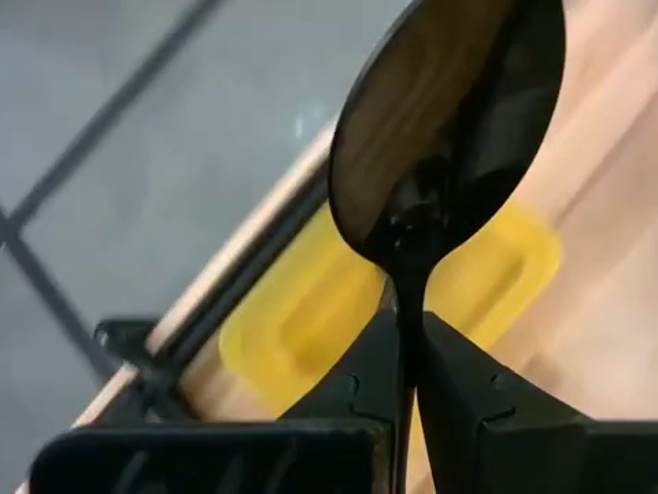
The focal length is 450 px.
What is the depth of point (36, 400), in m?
1.343
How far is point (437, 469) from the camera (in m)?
0.081
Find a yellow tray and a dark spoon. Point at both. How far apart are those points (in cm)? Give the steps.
Yellow tray: at (294, 327), depth ≈ 33.5 cm
Dark spoon: at (446, 117), depth ≈ 7.9 cm
Difference in the image plane ≈ 10.6 cm
Depth difference = 33.5 - 7.9 = 25.6 cm
Distance = sqrt(difference in the image plane^2 + depth difference^2) = sqrt(10.6^2 + 25.6^2) = 27.7 cm
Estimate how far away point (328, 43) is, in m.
1.295
